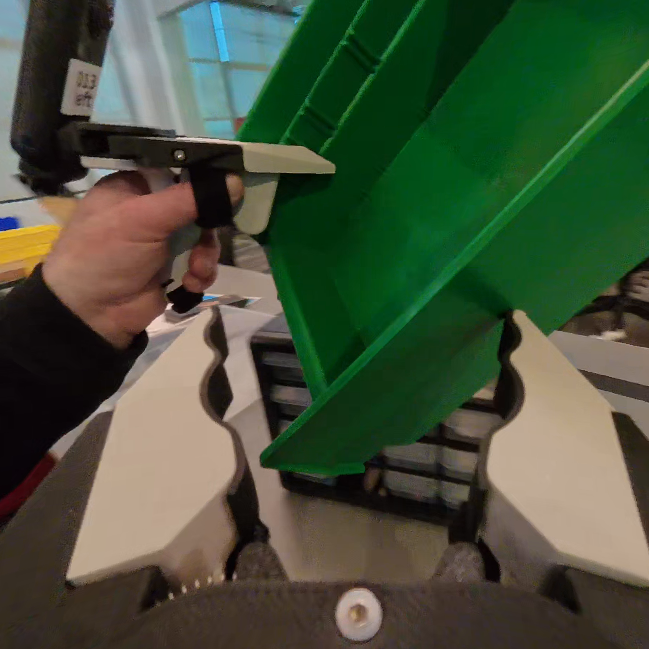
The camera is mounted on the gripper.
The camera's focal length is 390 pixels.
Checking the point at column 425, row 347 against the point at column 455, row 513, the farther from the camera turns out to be the point at column 455, row 513.
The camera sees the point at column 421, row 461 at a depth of 37.9 cm.
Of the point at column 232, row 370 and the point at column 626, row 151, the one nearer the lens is the point at column 626, row 151.
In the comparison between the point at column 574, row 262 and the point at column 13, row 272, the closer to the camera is the point at column 574, row 262.
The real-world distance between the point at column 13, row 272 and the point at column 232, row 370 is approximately 135.0 cm.
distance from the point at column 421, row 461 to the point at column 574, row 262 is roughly 30.0 cm
